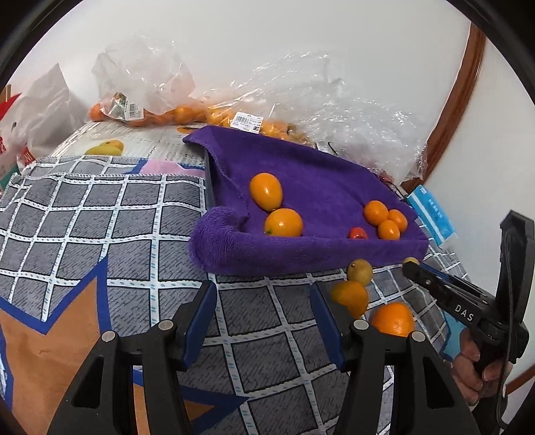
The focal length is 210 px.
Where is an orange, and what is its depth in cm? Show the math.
Location: (285, 222)
Endpoints: (264, 222), (302, 222)
Apparent size = 302 - 264 = 38 px
Physical size ≈ 3.2 cm
Distance from the camera = focal length · physical size / apparent size = 210 · 3.2 / 38 = 17.7 cm
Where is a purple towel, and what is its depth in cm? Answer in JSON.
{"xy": [327, 189], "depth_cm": 30.1}
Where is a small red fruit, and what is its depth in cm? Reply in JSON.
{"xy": [357, 233], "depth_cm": 20.7}
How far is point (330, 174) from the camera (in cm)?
34.4
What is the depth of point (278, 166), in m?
0.295
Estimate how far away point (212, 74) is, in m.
0.327
